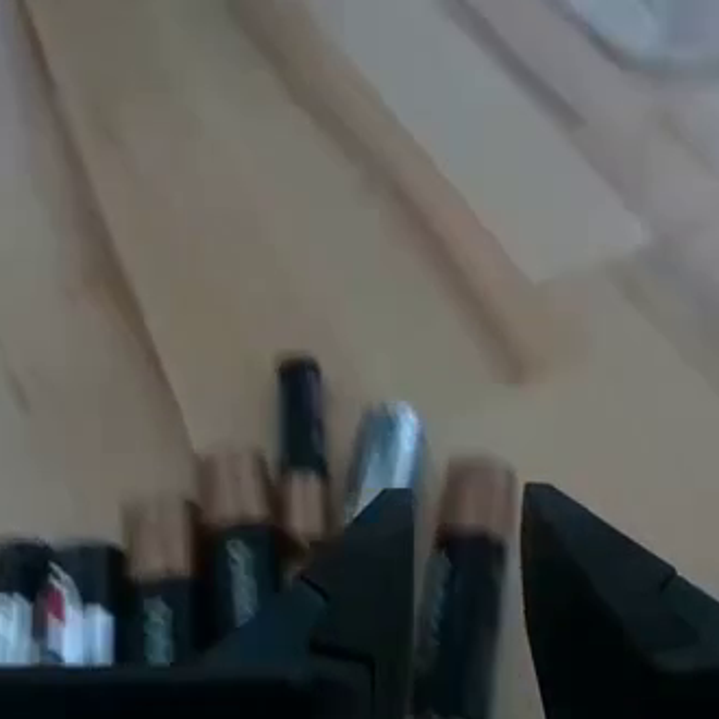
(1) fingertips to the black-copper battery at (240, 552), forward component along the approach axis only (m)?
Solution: 0.013 m
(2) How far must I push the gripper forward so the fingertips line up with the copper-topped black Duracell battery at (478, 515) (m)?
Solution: 0.023 m
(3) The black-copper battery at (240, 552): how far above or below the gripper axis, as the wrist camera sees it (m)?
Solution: 0.015 m down
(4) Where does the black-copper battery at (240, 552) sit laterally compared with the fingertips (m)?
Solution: 0.036 m to the left
